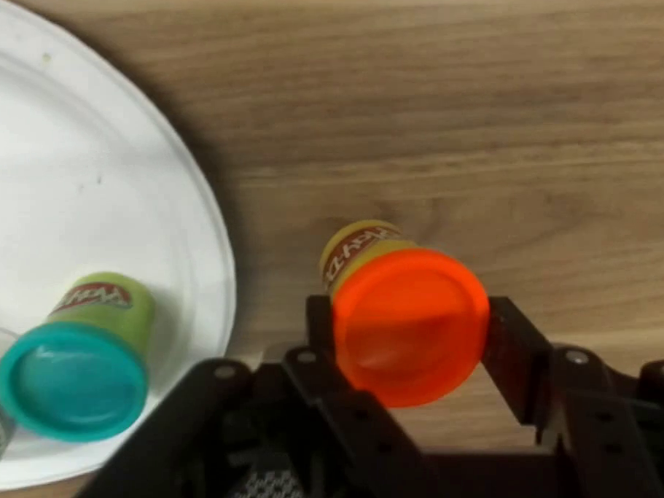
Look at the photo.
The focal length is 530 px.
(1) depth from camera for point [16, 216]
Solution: Close to 21.1 cm.
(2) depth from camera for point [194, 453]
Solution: Close to 9.2 cm.
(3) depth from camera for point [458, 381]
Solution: Close to 16.4 cm.
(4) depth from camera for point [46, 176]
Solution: Close to 20.5 cm.
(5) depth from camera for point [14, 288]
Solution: Close to 22.6 cm.
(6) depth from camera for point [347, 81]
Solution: Close to 20.6 cm.
